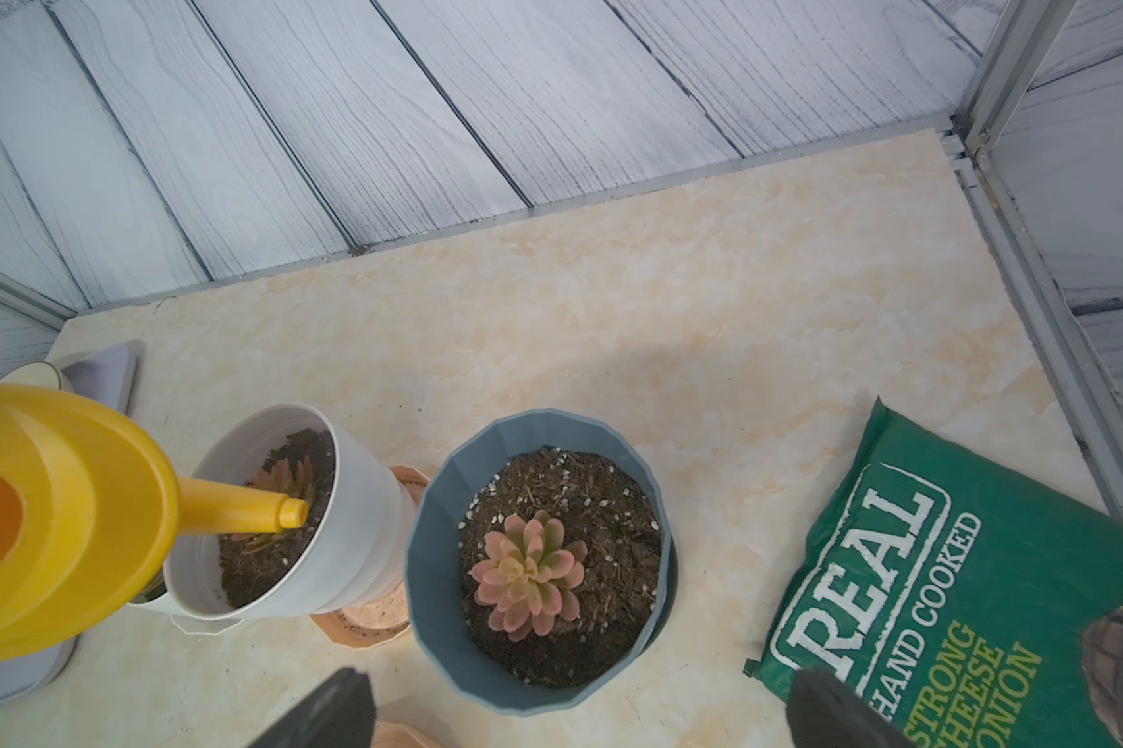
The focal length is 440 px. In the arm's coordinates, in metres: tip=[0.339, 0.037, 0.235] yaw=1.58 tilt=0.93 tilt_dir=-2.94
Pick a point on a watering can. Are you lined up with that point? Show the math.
Watering can: at (56, 519)
Where the gripper would land if lowered straight down: (666, 657)
Error right in the picture ≈ -0.198 m
Error up in the picture ≈ 0.042 m
Picture right, in the arm's axes = (cos(yaw), sin(yaw)) = (cos(1.58), sin(1.58)) = (-0.009, 1.000)
Picture up, in the arm's axes = (-sin(yaw), cos(yaw)) = (-1.000, -0.009)
Move = error right × picture right + error up × picture up = -0.198 × (-0.009, 1.000) + 0.042 × (-1.000, -0.009) = (-0.040, -0.198) m
Target = tip + move = (0.339, 0.037) + (-0.040, -0.198) = (0.299, -0.161) m
Length of the move = √((-0.040)² + (-0.198)²) = 0.202 m
Lined up (within 0.02 m)? 0.202 ≥ 0.02, so no
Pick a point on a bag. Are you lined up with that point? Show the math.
Bag: at (981, 581)
Where the gripper would land if lowered straight down: (666, 657)
Error right in the picture ≈ 0.179 m
Error up in the picture ≈ 0.037 m
Picture right, in the arm's axes = (cos(yaw), sin(yaw)) = (cos(1.58), sin(1.58)) = (-0.009, 1.000)
Picture up, in the arm's axes = (-sin(yaw), cos(yaw)) = (-1.000, -0.009)
Move = error right × picture right + error up × picture up = 0.179 × (-0.009, 1.000) + 0.037 × (-1.000, -0.009) = (-0.039, 0.179) m
Target = tip + move = (0.339, 0.037) + (-0.039, 0.179) = (0.300, 0.216) m
Length of the move = √((-0.039)² + 0.179²) = 0.183 m
Lined up (within 0.02 m)? 0.183 ≥ 0.02, so no
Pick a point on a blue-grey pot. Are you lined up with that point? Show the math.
Blue-grey pot: at (434, 615)
Where the gripper would land if lowered straight down: (666, 657)
Error right in the picture ≈ -0.109 m
Error up in the picture ≈ 0.018 m
Picture right, in the arm's axes = (cos(yaw), sin(yaw)) = (cos(1.58), sin(1.58)) = (-0.009, 1.000)
Picture up, in the arm's axes = (-sin(yaw), cos(yaw)) = (-1.000, -0.009)
Move = error right × picture right + error up × picture up = -0.109 × (-0.009, 1.000) + 0.018 × (-1.000, -0.009) = (-0.017, -0.109) m
Target = tip + move = (0.339, 0.037) + (-0.017, -0.109) = (0.322, -0.072) m
Length of the move = √((-0.017)² + (-0.109)²) = 0.110 m
Lined up (within 0.02 m)? 0.110 ≥ 0.02, so no
